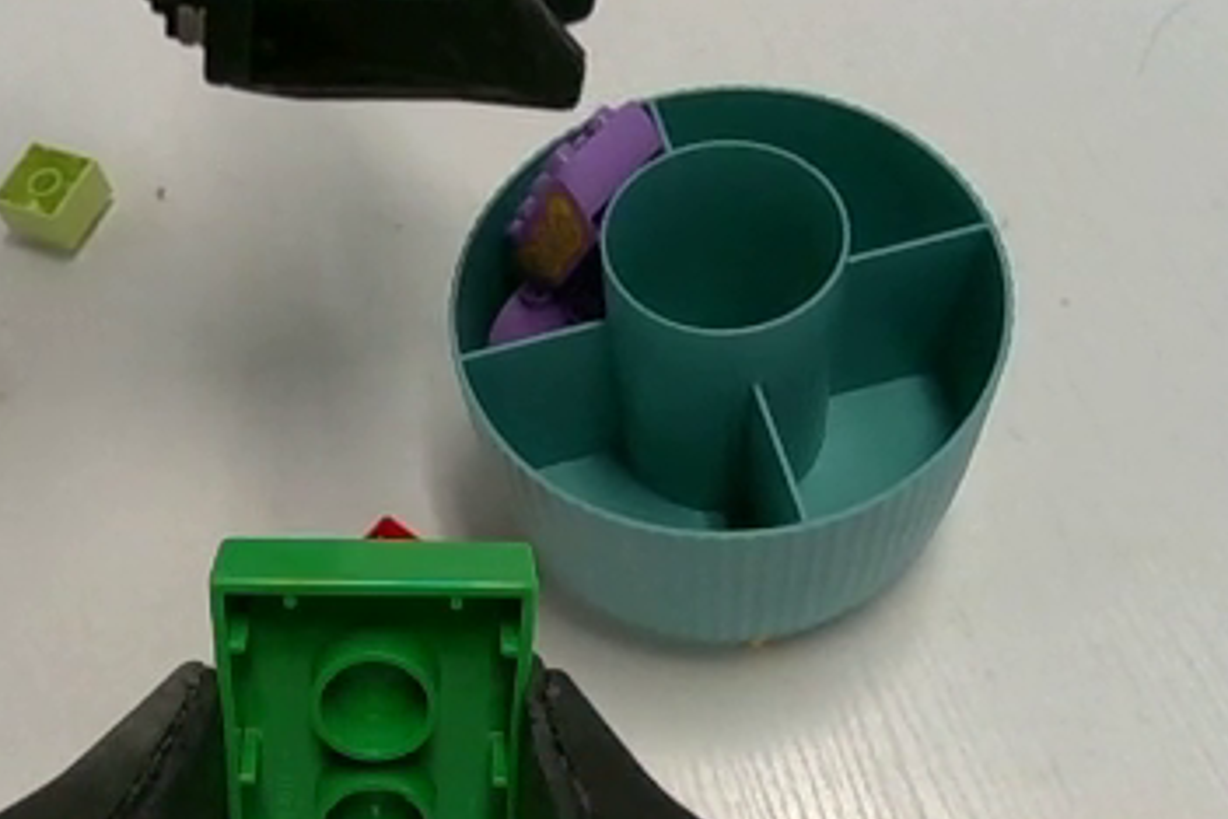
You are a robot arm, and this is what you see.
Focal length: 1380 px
If you cut the picture in two and binned the half without the green plastic brick at (376, 659), which half, left or right, did you bin?
right
Scanning the image right to left, which of the lime green lego at (57, 194) or the green plastic brick at (376, 659) would the arm reach last?
the lime green lego
